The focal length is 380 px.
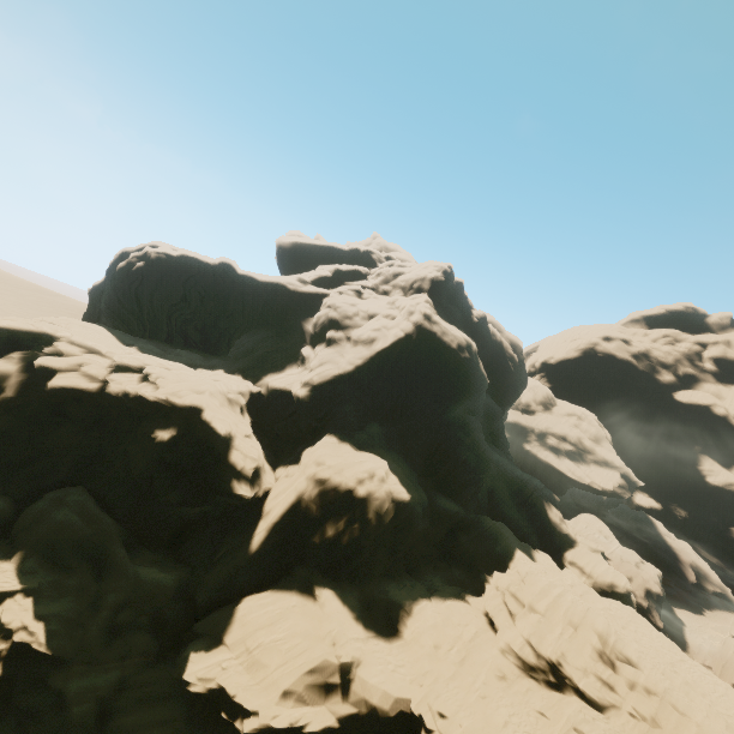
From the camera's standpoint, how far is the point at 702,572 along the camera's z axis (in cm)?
7181

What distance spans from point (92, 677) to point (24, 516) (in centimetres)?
1066

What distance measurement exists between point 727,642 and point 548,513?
3220 cm

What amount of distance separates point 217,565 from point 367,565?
33.3 feet

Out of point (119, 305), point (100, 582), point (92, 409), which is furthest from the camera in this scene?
point (119, 305)

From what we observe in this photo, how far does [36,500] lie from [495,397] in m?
55.5

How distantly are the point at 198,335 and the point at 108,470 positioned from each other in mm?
22425

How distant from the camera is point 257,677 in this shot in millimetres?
19777

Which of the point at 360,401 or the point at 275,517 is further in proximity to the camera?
the point at 360,401

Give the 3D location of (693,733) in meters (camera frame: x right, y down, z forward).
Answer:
(16.57, 18.53, 19.61)

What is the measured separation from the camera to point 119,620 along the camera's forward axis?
2160 centimetres

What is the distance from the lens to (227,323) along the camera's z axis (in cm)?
4926

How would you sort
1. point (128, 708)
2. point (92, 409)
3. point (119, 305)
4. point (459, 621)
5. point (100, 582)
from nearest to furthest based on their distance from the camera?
point (128, 708)
point (100, 582)
point (459, 621)
point (92, 409)
point (119, 305)

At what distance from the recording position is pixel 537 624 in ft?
79.8

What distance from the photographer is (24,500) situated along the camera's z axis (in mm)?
25153

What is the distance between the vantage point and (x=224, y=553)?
2646 cm

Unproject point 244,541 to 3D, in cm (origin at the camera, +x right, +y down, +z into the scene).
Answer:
(-855, 1214, 2684)

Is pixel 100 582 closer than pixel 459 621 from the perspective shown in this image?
Yes

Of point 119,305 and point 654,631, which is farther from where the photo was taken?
point 119,305

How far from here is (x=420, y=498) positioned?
110ft

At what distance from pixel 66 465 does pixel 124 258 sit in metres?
32.3

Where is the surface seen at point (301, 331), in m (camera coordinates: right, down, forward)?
(-7.62, -4.19, 44.89)

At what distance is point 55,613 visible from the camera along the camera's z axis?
65.9 feet
